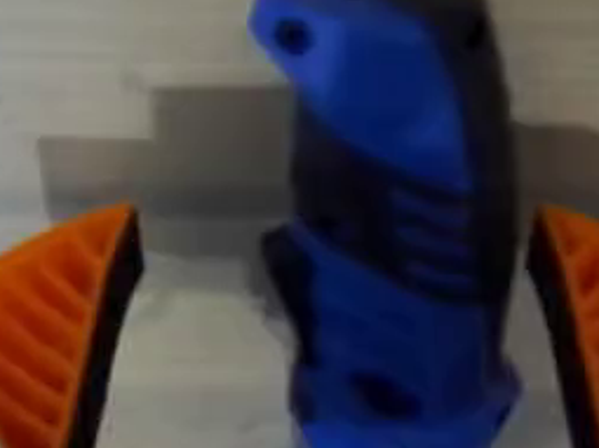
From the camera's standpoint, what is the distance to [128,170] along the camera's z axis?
21.6 cm

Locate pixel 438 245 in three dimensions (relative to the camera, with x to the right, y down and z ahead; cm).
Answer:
(2.9, 0.4, 17.9)

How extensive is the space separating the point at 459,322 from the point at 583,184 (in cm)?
5.6

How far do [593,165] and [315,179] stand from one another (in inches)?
3.08

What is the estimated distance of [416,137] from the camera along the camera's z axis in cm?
16.2

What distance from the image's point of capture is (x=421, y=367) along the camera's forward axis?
183 millimetres

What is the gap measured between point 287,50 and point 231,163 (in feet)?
0.14

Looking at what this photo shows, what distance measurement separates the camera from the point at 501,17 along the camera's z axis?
7.47 inches

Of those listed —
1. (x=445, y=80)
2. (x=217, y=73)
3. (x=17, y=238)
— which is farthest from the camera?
(x=17, y=238)

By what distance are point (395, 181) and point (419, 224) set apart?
0.01 meters

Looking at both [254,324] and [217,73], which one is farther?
[254,324]

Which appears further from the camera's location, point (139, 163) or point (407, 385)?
point (139, 163)

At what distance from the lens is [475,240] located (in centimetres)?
18.4

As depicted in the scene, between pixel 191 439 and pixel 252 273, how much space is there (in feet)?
0.22

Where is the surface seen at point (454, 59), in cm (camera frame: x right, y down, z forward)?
(3.1, -3.3, 17.1)

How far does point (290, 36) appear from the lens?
0.598 ft

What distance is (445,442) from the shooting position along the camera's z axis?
0.629 ft

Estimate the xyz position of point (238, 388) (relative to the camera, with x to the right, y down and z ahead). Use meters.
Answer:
(-0.018, 0.049, 0.255)

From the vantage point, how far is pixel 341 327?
0.18 meters

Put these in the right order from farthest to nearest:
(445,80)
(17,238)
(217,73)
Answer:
(17,238)
(217,73)
(445,80)

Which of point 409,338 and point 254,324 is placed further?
point 254,324

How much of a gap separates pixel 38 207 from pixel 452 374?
0.372ft

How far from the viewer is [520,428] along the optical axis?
0.26 m
